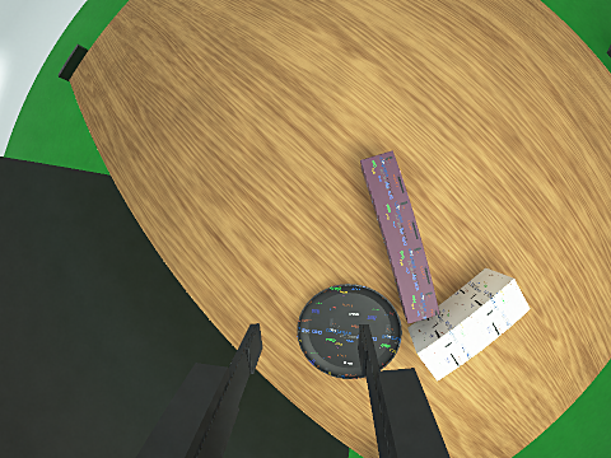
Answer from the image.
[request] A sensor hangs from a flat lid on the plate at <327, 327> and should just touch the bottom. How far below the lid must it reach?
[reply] Approximately 1.0 cm.
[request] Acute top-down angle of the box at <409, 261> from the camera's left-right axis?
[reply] Approximately 73°.
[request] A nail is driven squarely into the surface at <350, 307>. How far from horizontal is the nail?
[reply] Approximately 90°.
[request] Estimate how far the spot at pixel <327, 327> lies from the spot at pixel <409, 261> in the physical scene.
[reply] Approximately 16.0 cm.
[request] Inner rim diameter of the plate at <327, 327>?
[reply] Approximately 14.9 cm.
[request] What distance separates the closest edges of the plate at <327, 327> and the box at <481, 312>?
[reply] Approximately 1.0 cm.
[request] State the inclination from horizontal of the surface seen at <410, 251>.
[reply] Approximately 0°.
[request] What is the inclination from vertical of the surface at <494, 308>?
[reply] Approximately 89°.
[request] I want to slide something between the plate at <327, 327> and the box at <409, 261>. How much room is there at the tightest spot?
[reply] Approximately 0.8 cm.
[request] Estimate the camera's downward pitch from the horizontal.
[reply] Approximately 77°.
